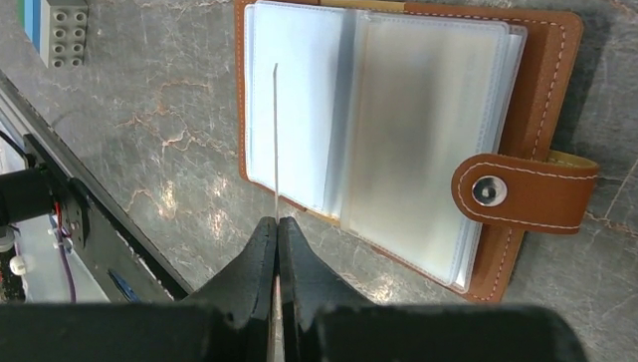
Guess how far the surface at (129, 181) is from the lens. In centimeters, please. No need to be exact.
38 centimeters
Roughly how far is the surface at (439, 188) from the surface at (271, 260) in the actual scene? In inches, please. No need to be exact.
3 inches
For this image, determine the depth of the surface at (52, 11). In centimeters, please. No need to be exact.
33 centimeters
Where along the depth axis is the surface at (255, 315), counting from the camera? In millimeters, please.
68 millimeters
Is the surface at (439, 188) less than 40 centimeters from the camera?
yes
